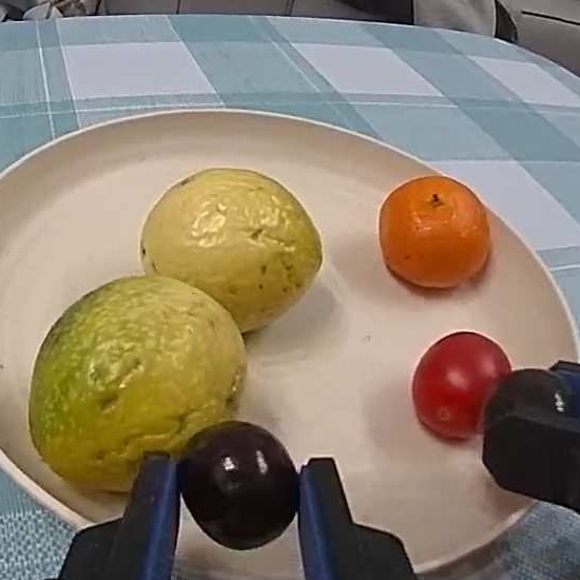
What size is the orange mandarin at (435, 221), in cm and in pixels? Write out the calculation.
Physical size ≈ 4.1 cm
Opposite edges: (435, 174), (435, 291)
Apparent size = 291 - 174 = 117 px
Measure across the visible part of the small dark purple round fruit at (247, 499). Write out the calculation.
Physical size ≈ 2.5 cm
Opposite edges: (205, 429), (273, 540)
Apparent size = sqrt((273 - 205)^2 + (540 - 429)^2) = 130 px
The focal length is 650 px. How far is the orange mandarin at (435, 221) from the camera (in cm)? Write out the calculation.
Depth = focal length * physical size / apparent size = 650 * 4.1 / 117 = 22.8 cm
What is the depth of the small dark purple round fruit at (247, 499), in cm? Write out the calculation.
Depth = focal length * physical size / apparent size = 650 * 2.5 / 130 = 12.5 cm
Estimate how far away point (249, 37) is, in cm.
39.8
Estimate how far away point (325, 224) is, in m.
0.244
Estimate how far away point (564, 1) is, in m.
1.160
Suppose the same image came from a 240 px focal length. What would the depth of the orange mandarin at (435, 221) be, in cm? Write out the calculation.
Depth = focal length * physical size / apparent size = 240 * 4.1 / 117 = 8.4 cm
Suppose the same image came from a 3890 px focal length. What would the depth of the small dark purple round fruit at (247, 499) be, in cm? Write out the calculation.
Depth = focal length * physical size / apparent size = 3890 * 2.5 / 130 = 74.8 cm
